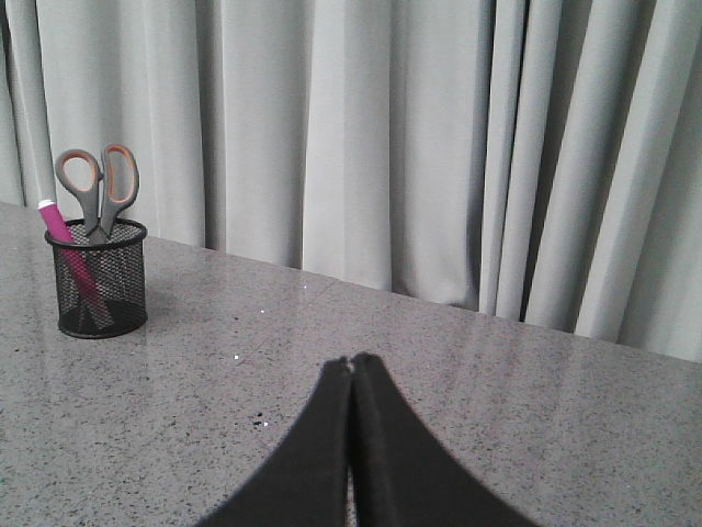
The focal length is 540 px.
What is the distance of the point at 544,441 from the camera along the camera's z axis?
43.9 cm

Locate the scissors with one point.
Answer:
[99, 187]

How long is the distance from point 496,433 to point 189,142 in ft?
1.775

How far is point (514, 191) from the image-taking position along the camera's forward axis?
2.035ft

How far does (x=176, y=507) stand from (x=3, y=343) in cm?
27.5

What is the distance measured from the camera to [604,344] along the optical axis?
24.27 inches

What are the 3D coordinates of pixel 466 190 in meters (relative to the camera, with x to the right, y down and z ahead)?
(0.133, -0.073, 0.643)

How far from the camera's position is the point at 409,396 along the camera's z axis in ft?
1.577

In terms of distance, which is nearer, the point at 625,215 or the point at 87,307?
the point at 87,307

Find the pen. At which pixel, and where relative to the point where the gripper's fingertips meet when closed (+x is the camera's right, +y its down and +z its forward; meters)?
(54,224), offset (-0.280, -0.057, 0.385)

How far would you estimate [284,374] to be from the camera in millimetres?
496

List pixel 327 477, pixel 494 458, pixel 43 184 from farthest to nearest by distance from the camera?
pixel 43 184, pixel 494 458, pixel 327 477

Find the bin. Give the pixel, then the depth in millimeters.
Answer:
(103, 280), 514 millimeters

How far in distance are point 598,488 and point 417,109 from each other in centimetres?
43.9

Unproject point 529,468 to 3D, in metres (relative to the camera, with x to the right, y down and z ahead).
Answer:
(0.131, 0.163, 0.408)

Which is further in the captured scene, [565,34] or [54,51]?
[54,51]

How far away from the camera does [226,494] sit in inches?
14.00

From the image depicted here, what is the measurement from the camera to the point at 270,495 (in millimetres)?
67

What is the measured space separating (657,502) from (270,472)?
414 millimetres

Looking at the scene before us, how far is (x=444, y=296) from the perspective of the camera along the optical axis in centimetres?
70.6
